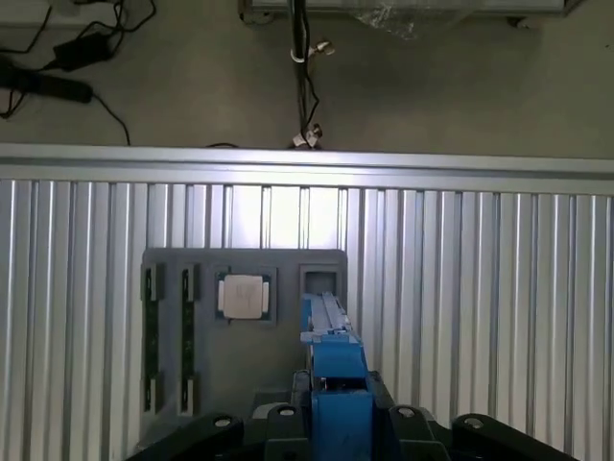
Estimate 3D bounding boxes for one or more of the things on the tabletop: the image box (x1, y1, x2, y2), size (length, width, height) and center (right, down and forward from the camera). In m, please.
1. gray plastic tray: [141, 249, 347, 446], [0.197, 0.188, 0.035], [-0.064, 0.113, 0.367] m

